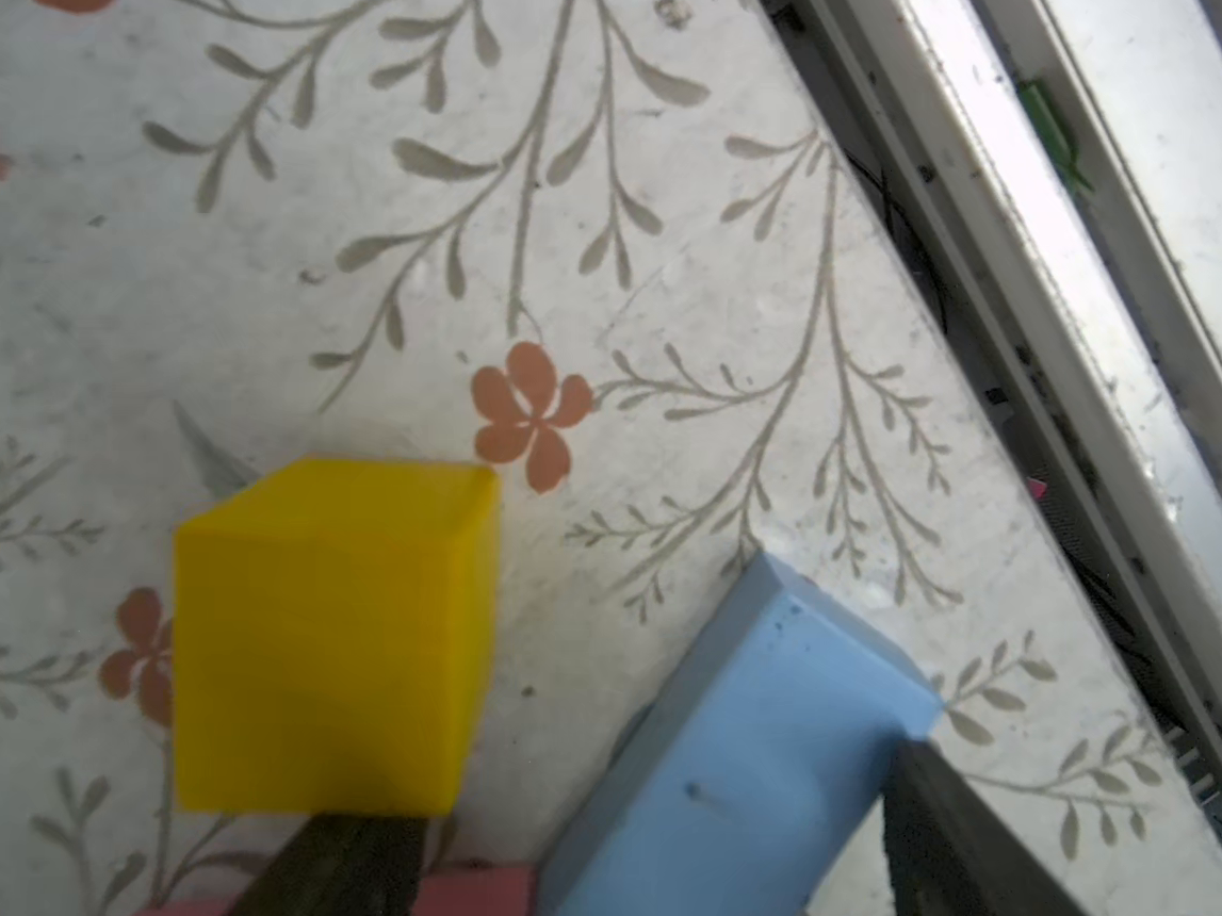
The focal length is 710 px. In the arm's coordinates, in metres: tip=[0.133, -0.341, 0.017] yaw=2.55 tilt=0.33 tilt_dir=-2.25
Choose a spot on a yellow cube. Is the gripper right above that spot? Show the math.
Yellow cube: at (335, 642)
Going straight down, the gripper lands at: (674, 744)
Offset right in the image ~ -0.033 m
Offset up in the image ~ 0.030 m
Image right, in the arm's axes = (cos(yaw), sin(yaw)) = (cos(2.55), sin(2.55)) = (-0.830, 0.558)
Image up, in the arm's axes = (-sin(yaw), cos(yaw)) = (-0.558, -0.830)
Move = offset right * image right + offset up * image up = -0.033 * (-0.830, 0.558) + 0.030 * (-0.558, -0.830) = (0.011, -0.043) m
Goal = tip + move = (0.133, -0.341) + (0.011, -0.043) = (0.144, -0.384) m
Length of the move = sqrt(0.011**2 + (-0.043)**2) = 0.044 m
Lined up (within 0.02 m)? 0.044 >= 0.02, so no
